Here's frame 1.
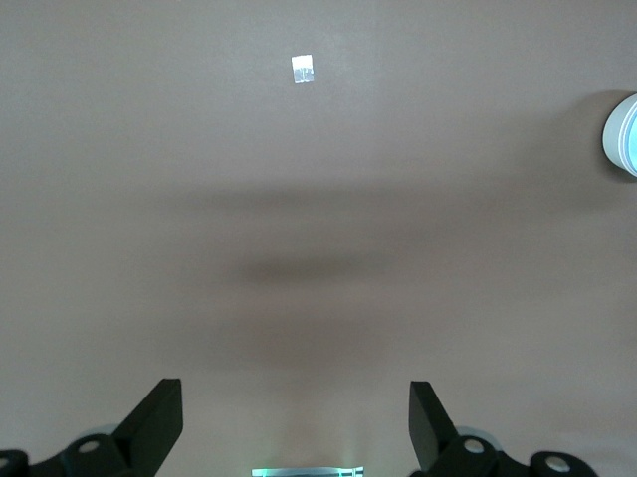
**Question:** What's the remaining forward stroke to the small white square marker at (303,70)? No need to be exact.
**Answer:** Around 330 millimetres.

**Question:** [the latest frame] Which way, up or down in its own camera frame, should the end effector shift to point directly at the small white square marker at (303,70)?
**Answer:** Up.

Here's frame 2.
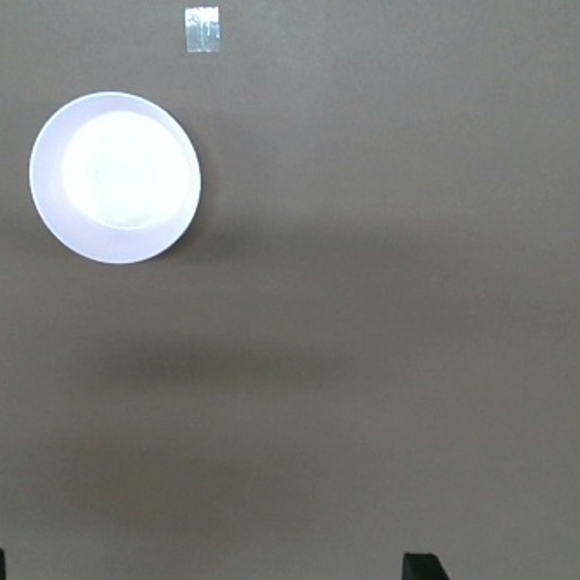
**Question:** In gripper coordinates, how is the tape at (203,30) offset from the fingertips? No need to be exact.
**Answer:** Left: 24 millimetres / up: 237 millimetres / forward: 340 millimetres.

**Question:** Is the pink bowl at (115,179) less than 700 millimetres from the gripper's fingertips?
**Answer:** Yes.

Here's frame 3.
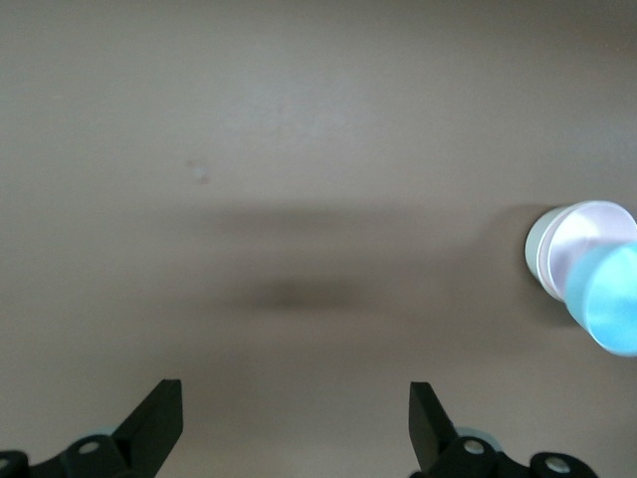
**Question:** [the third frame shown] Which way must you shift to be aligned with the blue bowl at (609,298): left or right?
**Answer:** Right.

